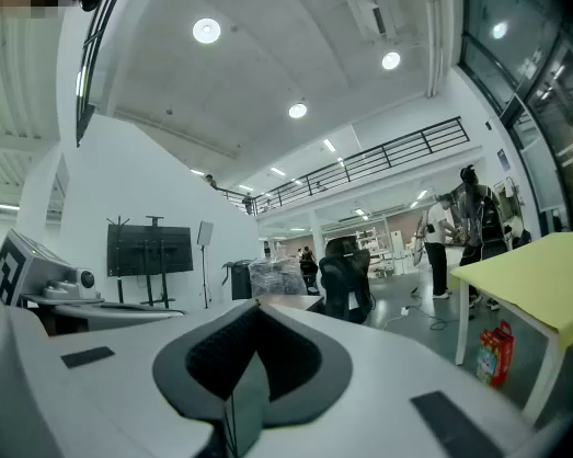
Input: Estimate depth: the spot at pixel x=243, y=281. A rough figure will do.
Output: 2.4 meters
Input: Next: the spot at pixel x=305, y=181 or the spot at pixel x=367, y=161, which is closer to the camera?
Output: the spot at pixel x=367, y=161
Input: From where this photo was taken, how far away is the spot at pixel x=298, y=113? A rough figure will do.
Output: 3.9 meters
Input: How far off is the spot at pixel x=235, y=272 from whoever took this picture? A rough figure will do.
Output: 2.5 meters
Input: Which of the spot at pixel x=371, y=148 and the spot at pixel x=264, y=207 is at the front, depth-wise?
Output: the spot at pixel x=371, y=148
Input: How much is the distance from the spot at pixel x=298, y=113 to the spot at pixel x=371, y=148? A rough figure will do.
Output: 2.3 meters
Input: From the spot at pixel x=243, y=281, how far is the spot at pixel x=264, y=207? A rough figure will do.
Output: 4.2 meters
